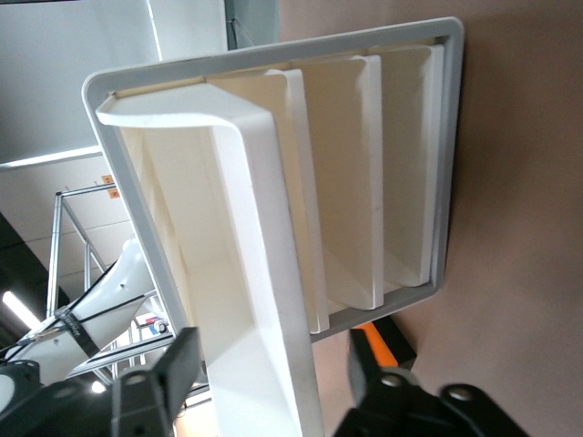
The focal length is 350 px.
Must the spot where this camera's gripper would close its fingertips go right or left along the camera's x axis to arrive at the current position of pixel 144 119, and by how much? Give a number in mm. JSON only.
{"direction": "left", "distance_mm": 52}

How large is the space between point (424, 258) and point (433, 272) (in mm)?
22

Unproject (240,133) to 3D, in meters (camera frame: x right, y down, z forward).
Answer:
(-0.018, -0.030, 0.120)

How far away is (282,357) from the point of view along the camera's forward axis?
0.578 ft

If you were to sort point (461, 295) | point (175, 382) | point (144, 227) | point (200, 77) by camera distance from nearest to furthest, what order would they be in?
point (175, 382) → point (200, 77) → point (144, 227) → point (461, 295)

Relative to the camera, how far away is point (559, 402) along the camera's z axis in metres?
0.295

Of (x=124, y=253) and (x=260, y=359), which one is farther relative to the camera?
(x=124, y=253)

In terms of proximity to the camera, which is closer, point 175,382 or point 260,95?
point 175,382

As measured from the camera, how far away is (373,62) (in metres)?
0.268

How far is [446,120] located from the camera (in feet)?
1.044

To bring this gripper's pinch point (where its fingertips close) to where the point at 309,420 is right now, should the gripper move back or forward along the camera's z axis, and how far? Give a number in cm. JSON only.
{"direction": "forward", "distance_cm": 2.5}

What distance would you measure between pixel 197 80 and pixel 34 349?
46.5 cm

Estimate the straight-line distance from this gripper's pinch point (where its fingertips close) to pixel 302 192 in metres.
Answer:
0.150

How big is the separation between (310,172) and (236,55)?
9.9 centimetres

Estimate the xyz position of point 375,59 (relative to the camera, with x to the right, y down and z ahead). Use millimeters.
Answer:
(62, -124, 268)

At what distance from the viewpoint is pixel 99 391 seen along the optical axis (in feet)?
0.364

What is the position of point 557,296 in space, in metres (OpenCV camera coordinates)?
(0.206, 0.058, 0.274)

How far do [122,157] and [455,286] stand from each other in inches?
13.66

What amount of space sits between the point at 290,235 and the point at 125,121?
0.088 meters

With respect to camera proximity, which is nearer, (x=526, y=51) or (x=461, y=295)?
(x=526, y=51)

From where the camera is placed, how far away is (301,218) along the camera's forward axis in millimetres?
302

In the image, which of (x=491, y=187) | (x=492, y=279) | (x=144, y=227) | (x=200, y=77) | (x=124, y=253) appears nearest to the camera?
(x=200, y=77)

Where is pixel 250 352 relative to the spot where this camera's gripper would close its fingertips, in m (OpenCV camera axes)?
(-0.031, 0.058, 0.162)

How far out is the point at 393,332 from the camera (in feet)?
1.743

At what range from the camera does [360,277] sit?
0.380 m

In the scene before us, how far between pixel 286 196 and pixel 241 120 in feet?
0.111

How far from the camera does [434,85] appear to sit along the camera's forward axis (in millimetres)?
310
